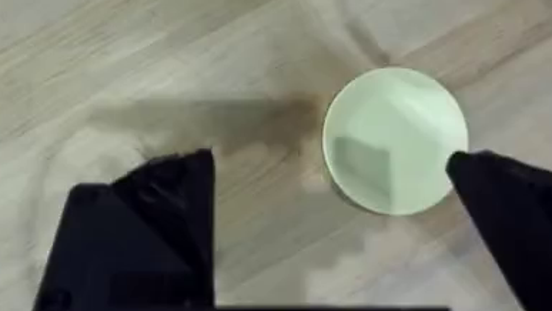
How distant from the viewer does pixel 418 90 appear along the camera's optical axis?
1.381 ft

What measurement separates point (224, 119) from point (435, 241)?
19.1 centimetres

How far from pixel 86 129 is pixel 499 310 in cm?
35.2

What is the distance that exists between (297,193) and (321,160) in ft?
0.105

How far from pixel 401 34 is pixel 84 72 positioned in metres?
0.254

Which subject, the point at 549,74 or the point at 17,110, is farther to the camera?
the point at 549,74

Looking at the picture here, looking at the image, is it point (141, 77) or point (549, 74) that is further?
point (549, 74)

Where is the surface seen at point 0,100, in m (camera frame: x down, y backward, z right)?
(-0.042, -0.376, -0.211)

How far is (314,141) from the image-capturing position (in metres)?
0.415

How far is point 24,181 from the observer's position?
0.378 meters

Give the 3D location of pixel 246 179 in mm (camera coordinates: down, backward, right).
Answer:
(18, -405, -24)

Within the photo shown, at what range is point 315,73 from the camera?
0.416 m

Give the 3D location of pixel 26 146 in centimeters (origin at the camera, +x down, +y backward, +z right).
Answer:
(-0.7, -37.9, -19.1)

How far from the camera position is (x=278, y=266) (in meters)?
0.409

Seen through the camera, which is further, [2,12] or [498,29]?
[498,29]

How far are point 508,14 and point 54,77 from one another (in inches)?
14.48

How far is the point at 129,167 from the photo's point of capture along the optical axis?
391 millimetres

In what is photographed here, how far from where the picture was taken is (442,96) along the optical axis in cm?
42.3

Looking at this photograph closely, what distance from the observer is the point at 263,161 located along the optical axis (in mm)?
408

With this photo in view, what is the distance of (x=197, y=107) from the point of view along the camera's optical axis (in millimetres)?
400

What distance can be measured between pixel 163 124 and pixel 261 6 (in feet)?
0.403
